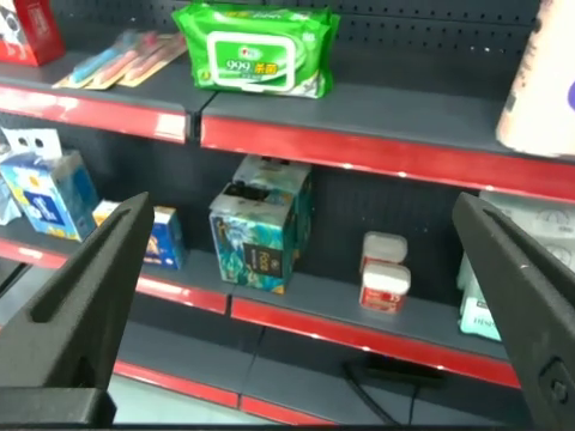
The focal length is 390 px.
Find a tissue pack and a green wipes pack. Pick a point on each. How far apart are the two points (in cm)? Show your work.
Tissue pack: pixel (49, 181), depth: about 75.0 cm
Green wipes pack: pixel (259, 46), depth: about 49.5 cm
Difference in the image plane: about 43.9 cm
Depth difference = 75.0 - 49.5 = 25.5 cm
Straight-line distance = sqrt(difference in the image plane^2 + depth difference^2) = sqrt(43.9^2 + 25.5^2) = 50.8 cm
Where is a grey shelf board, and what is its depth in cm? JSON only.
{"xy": [169, 93], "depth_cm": 55.0}
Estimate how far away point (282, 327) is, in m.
0.756
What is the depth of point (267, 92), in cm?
54.6
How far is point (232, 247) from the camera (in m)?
0.715
